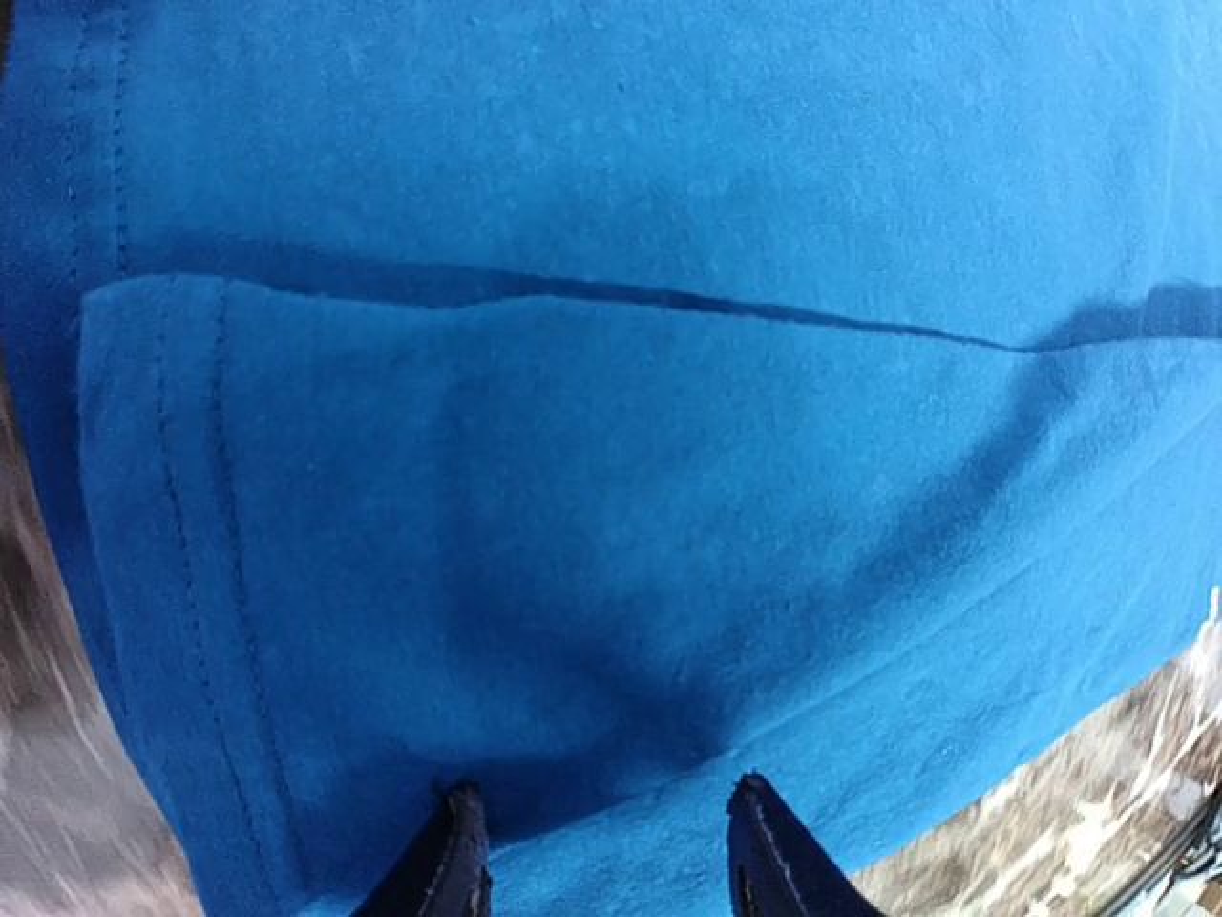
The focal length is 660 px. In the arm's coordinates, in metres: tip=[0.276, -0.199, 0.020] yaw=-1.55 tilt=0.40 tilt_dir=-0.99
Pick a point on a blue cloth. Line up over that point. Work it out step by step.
Blue cloth: at (596, 411)
Where the gripper would land: (606, 802)
Error right in the image ≈ 0.000 m
Error up in the image ≈ 0.061 m
Image right, in the arm's axes = (cos(yaw), sin(yaw)) = (cos(-1.55), sin(-1.55)) = (0.021, -1.000)
Image up, in the arm's axes = (-sin(yaw), cos(yaw)) = (1.000, 0.021)
Move = error right × image right + error up × image up = 0.000 × (0.021, -1.000) + 0.061 × (1.000, 0.021) = (0.061, 0.001) m
Goal = tip + move = (0.276, -0.199) + (0.061, 0.001) = (0.337, -0.198) m
Length of the move = √(0.061² + 0.001²) = 0.061 m
Already lined up (within 0.02 m)? 0.061 ≥ 0.02, so no
